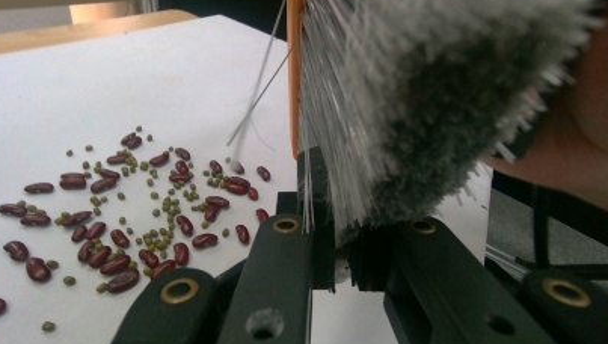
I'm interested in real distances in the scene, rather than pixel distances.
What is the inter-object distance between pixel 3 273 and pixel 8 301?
1.8 cm

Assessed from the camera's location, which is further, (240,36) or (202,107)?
(240,36)

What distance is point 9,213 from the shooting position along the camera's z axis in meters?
0.198

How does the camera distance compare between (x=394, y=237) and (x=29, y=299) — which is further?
(x=29, y=299)

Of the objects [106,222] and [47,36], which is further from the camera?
[47,36]

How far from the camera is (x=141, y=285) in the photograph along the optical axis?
185 mm

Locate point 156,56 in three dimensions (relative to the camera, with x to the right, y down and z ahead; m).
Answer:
(-0.187, -0.146, 0.410)

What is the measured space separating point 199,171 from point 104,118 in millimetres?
110

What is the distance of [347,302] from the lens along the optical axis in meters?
0.205

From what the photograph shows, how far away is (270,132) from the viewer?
1.097ft

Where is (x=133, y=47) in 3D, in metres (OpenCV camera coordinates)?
(-0.221, -0.162, 0.419)

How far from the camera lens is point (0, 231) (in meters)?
0.191

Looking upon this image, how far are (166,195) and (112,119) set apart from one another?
0.367ft

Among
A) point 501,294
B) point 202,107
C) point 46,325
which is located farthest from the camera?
point 202,107

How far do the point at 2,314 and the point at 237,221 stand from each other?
0.132m

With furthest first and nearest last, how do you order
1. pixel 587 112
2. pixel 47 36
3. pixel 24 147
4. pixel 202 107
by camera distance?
pixel 47 36
pixel 202 107
pixel 24 147
pixel 587 112

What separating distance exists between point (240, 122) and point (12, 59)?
0.248 metres

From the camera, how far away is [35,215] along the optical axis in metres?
0.201

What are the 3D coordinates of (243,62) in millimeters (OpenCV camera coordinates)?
(-84, -152, 454)

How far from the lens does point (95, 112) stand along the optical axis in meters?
0.298

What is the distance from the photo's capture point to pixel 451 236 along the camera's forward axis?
0.073 metres

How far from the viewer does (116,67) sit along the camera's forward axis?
36.9cm

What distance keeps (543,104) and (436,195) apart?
107 mm
